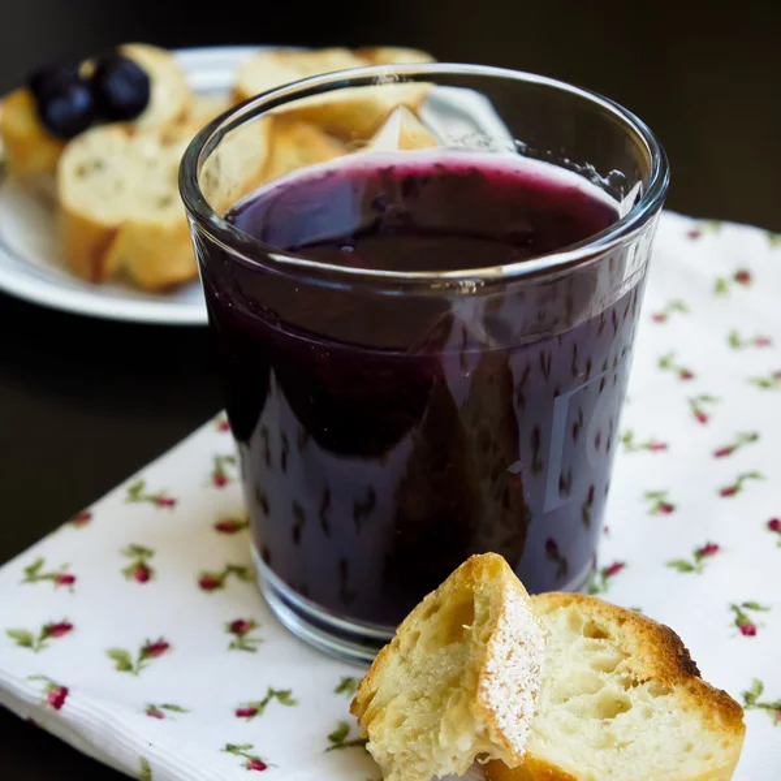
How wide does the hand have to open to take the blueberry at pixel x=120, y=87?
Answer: 0.015 m.
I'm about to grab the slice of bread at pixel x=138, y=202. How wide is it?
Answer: 0.055 m.
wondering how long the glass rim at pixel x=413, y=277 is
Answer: 0.073 m.
